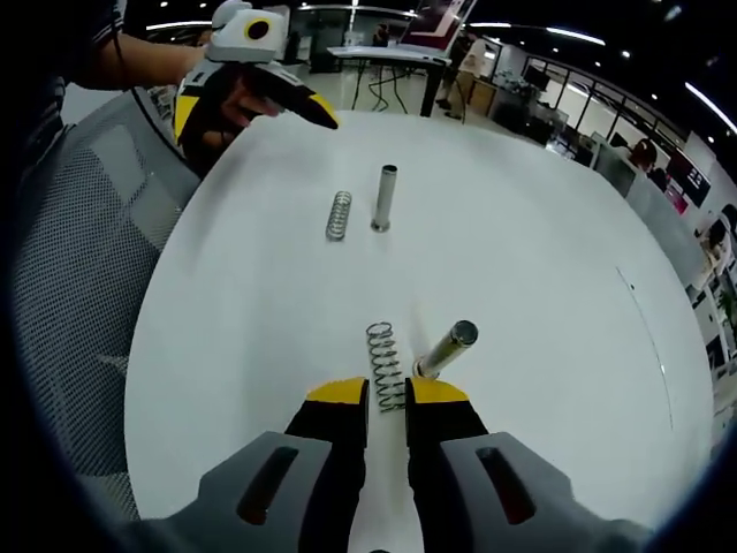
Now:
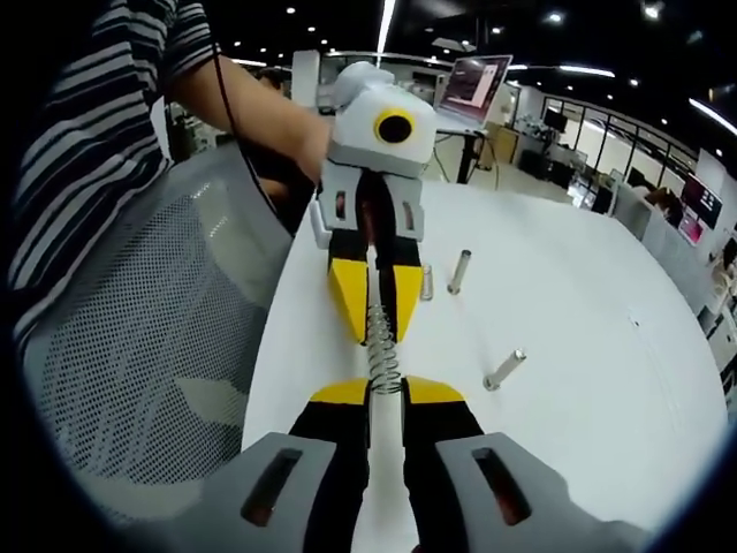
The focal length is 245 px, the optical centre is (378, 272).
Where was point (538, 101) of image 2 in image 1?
[520, 60]
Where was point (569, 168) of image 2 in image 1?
[548, 125]
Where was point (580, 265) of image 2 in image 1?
[562, 210]
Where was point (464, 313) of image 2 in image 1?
[393, 258]
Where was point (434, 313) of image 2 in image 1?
[347, 258]
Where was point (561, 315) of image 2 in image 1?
[540, 266]
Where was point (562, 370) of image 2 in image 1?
[542, 346]
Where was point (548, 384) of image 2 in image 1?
[521, 368]
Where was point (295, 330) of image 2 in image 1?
[173, 288]
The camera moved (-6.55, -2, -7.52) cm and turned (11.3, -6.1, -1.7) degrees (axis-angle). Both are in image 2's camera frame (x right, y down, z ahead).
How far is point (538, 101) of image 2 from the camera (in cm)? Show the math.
Same point in image 1: (520, 60)
Lens distortion: too large to triangulate
Depth ≈ 369.4 cm
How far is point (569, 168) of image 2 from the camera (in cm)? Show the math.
Same point in image 1: (548, 125)
Lens distortion: too large to triangulate
Depth ≈ 344.7 cm
